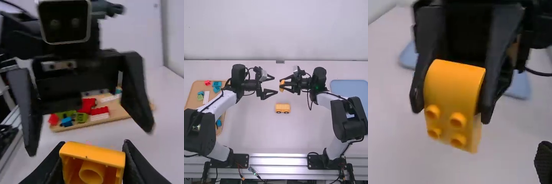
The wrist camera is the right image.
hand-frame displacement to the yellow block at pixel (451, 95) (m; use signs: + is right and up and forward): (0.00, 0.02, 0.02)
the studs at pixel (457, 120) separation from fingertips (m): 0.02
